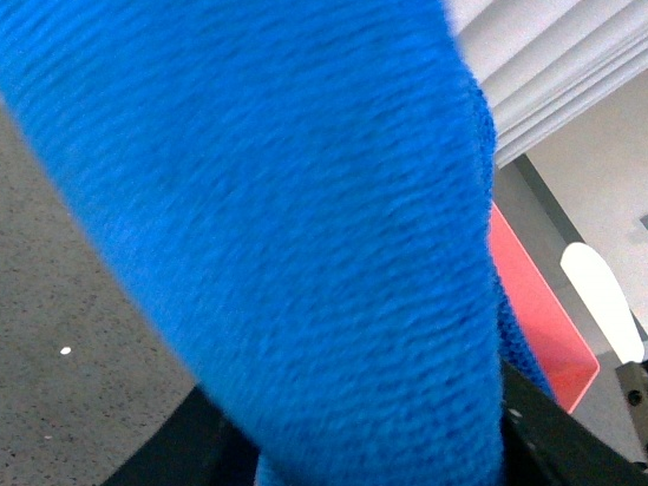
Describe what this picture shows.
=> A bright blue cloth fills much of the view between dark gripper fingers, above a speckled grey surface, with a red object and a white rounded object off to the right.
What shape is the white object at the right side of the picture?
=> Long with a rounded end
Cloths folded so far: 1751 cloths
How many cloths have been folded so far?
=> So far, 1751 cloths have been folded.
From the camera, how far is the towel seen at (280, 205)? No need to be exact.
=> 60mm
